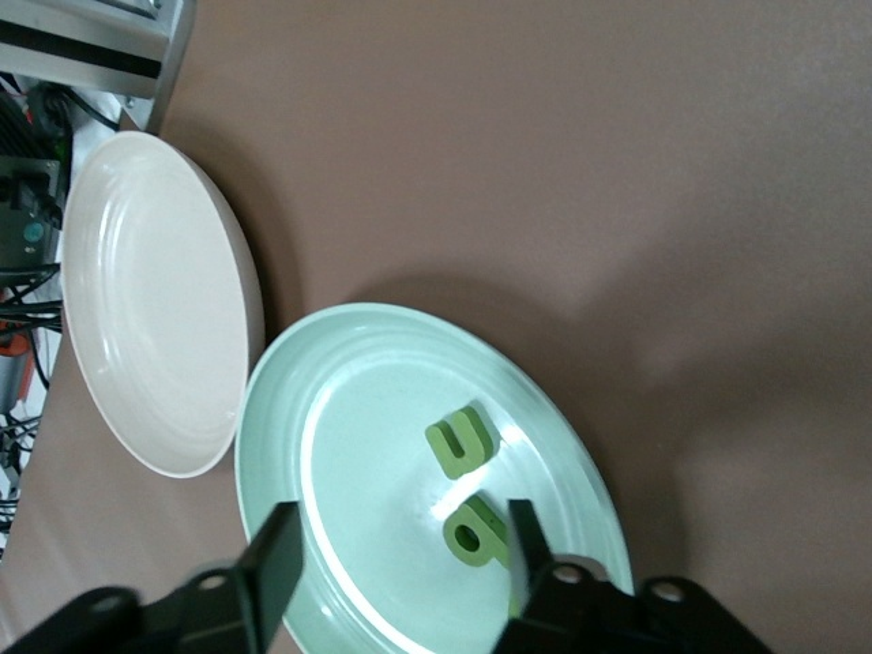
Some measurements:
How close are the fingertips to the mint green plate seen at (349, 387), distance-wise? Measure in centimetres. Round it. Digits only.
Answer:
9
